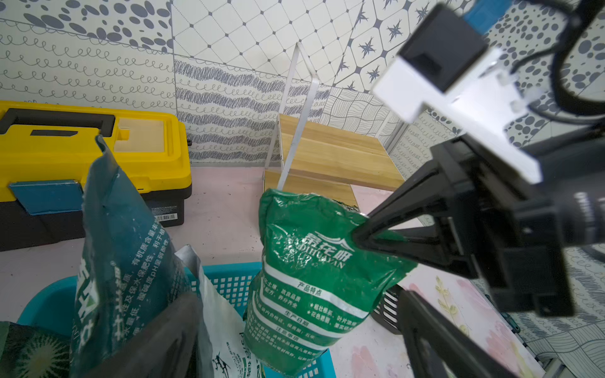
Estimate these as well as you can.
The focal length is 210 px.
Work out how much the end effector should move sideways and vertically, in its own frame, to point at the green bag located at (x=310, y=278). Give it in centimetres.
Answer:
1.0 cm to the right, then 6.3 cm down
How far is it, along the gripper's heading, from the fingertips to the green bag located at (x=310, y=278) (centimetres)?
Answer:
6.7 cm
